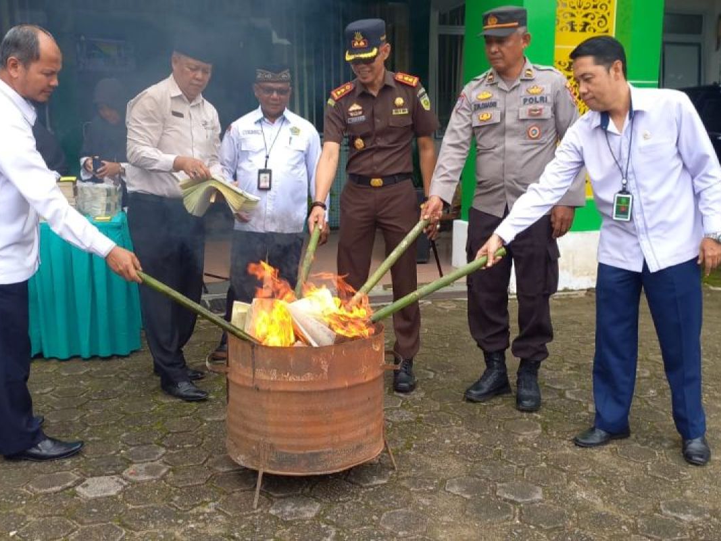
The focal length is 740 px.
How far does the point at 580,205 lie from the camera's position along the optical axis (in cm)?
430

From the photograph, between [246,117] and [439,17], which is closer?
[246,117]

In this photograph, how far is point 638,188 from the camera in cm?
370

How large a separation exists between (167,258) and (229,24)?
3.68 meters

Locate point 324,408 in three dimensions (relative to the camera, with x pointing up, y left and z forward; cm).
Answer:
(-62, 16, 332)

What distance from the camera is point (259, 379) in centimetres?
330

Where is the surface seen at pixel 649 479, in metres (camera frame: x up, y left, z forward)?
(-1.04, -1.43, 3.63)

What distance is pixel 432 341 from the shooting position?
5.87 meters

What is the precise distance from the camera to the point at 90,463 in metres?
3.82

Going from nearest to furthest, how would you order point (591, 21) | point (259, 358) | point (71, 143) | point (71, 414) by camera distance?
point (259, 358) < point (71, 414) < point (591, 21) < point (71, 143)

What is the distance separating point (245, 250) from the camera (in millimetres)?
5224

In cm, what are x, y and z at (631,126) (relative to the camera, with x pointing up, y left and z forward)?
(72, -135, 366)

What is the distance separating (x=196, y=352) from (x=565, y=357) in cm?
278

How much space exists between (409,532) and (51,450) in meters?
1.96

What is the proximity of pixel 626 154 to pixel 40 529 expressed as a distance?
3254 mm

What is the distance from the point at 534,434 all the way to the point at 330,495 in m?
1.32

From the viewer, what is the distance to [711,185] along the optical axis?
11.7 feet

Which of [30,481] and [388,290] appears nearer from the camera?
[30,481]

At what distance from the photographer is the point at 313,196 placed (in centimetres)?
484

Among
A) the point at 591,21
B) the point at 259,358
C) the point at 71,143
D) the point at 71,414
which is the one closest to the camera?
the point at 259,358

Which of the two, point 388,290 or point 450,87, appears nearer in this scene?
point 388,290

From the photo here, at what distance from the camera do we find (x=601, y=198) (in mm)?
3852

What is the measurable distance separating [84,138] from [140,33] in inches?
74.4
